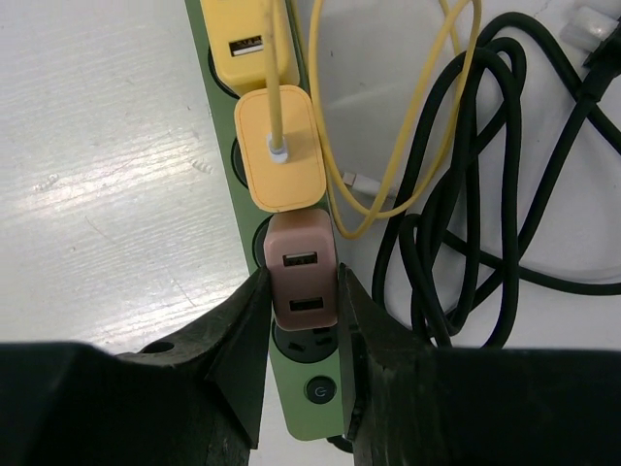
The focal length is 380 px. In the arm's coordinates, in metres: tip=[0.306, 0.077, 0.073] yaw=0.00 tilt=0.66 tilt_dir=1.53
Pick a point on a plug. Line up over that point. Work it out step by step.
Plug: at (298, 247)
Where the gripper would land: (304, 278)
Gap right in the picture ≈ -0.002 m
Gap up in the picture ≈ 0.015 m
Picture right, in the arm's axes = (cos(yaw), sin(yaw)) = (cos(0.00), sin(0.00)) = (1.000, 0.000)
Picture up, in the arm's axes = (-sin(yaw), cos(yaw)) = (0.000, 1.000)
Move = gap right × picture right + gap up × picture up = -0.002 × (1.000, 0.000) + 0.015 × (0.000, 1.000) = (-0.002, 0.015) m
New position = tip + move = (0.306, 0.077) + (-0.002, 0.015) = (0.304, 0.092) m
Distance to move = √((-0.002)² + 0.015²) = 0.015 m
Already lined up (within 0.02 m)? 0.015 < 0.02, so yes
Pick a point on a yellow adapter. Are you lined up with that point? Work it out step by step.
Yellow adapter: at (289, 184)
Where the gripper would land: (304, 278)
Gap right in the picture ≈ -0.005 m
Gap up in the picture ≈ 0.037 m
Picture right, in the arm's axes = (cos(yaw), sin(yaw)) = (cos(0.00), sin(0.00)) = (1.000, 0.000)
Picture up, in the arm's axes = (-sin(yaw), cos(yaw)) = (0.000, 1.000)
Move = gap right × picture right + gap up × picture up = -0.005 × (1.000, 0.000) + 0.037 × (0.000, 1.000) = (-0.005, 0.037) m
New position = tip + move = (0.306, 0.077) + (-0.005, 0.037) = (0.301, 0.114) m
Distance to move = √((-0.005)² + 0.037²) = 0.037 m
Lined up (within 0.02 m)? 0.037 ≥ 0.02, so no
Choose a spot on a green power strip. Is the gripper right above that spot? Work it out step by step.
Green power strip: at (311, 421)
Where the gripper would land: (304, 278)
Gap right in the picture ≈ 0.002 m
Gap up in the picture ≈ -0.097 m
Picture right, in the arm's axes = (cos(yaw), sin(yaw)) = (cos(0.00), sin(0.00)) = (1.000, 0.000)
Picture up, in the arm's axes = (-sin(yaw), cos(yaw)) = (0.000, 1.000)
Move = gap right × picture right + gap up × picture up = 0.002 × (1.000, 0.000) + (-0.097) × (0.000, 1.000) = (0.002, -0.097) m
New position = tip + move = (0.306, 0.077) + (0.002, -0.097) = (0.308, -0.020) m
Distance to move = √(0.002² + (-0.097)²) = 0.097 m
Lined up (within 0.02 m)? 0.097 ≥ 0.02, so no
